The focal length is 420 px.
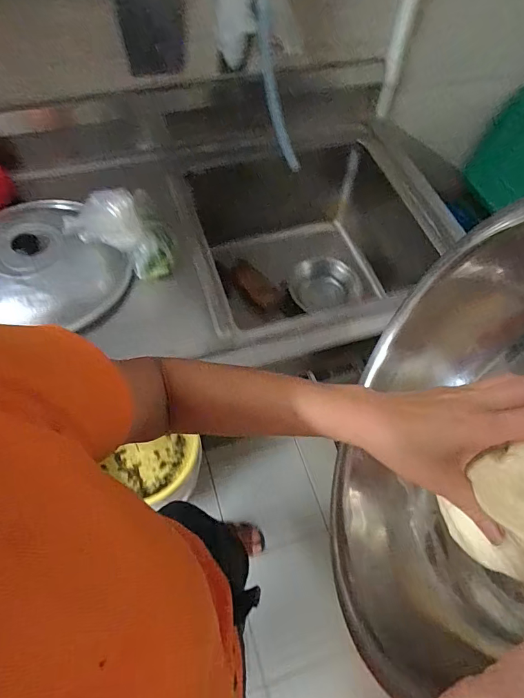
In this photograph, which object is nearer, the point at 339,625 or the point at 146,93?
the point at 146,93

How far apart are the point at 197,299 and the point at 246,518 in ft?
2.971

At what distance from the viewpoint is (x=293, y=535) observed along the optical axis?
1.370 metres

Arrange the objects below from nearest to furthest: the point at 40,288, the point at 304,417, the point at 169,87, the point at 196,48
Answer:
the point at 304,417 < the point at 40,288 < the point at 196,48 < the point at 169,87

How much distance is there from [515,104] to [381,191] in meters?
0.438

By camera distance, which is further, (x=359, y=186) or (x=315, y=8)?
(x=359, y=186)

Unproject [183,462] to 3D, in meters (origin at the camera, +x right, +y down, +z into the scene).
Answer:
(-0.220, 0.319, 1.171)

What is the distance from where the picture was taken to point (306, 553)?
1.333 meters

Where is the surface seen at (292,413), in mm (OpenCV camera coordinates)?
(25, 53, 348)

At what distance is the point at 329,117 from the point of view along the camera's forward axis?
3.736ft

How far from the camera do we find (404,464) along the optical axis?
305 mm

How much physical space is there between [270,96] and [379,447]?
92.5cm

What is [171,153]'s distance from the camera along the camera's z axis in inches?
40.78

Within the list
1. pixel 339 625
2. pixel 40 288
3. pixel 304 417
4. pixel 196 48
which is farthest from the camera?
pixel 339 625

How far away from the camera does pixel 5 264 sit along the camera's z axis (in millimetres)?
745

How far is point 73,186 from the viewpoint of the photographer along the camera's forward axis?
1.033 m

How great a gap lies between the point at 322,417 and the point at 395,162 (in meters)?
1.204

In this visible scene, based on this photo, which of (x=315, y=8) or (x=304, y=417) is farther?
(x=315, y=8)

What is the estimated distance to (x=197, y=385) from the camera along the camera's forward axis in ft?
1.227

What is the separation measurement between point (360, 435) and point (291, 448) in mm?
1094

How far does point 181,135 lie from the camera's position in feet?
3.358

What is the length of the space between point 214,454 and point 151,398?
1.091 meters

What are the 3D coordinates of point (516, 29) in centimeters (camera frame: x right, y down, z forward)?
(66.1, -83.1, 108.6)
